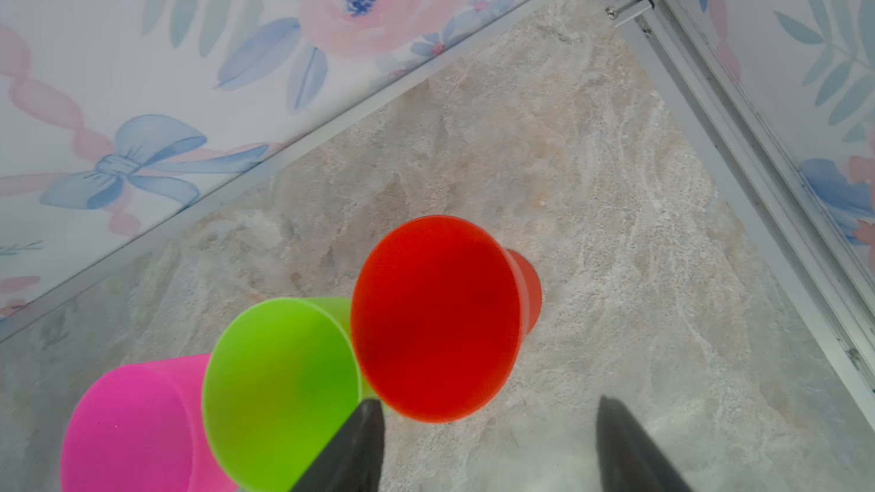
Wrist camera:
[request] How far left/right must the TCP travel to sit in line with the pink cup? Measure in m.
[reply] About 0.169 metres left.
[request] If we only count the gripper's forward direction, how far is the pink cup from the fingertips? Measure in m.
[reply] I'd say 0.056 metres.
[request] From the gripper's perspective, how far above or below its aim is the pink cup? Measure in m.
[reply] About 0.119 metres down.
